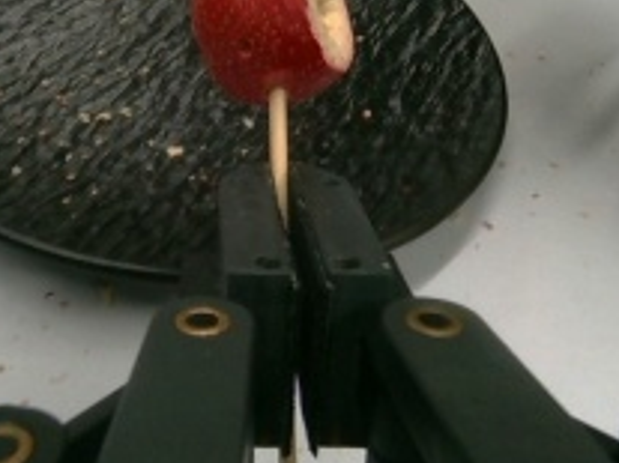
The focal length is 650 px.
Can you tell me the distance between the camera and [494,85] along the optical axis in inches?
8.59

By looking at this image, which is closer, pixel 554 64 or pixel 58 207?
pixel 58 207

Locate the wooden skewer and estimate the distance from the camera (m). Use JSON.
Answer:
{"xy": [276, 144], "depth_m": 0.104}

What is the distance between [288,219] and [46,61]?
0.452 feet

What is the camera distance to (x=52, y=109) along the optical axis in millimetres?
183

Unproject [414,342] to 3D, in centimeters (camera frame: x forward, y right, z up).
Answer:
(7.0, 1.0, -1.1)

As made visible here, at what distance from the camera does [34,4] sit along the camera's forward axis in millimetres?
212

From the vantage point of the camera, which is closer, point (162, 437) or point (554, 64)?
point (162, 437)

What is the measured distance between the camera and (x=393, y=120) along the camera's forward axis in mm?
209

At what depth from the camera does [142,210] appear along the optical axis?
0.533 feet

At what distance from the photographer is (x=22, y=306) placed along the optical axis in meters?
0.155

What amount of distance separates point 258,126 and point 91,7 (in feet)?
0.267

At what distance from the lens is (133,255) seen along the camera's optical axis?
0.480ft

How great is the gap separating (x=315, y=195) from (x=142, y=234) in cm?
7.1

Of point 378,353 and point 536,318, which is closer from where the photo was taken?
point 378,353

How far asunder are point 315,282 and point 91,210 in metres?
0.093

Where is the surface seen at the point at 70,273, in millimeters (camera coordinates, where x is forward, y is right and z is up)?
(164, -63, -11)

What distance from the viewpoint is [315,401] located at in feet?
0.270
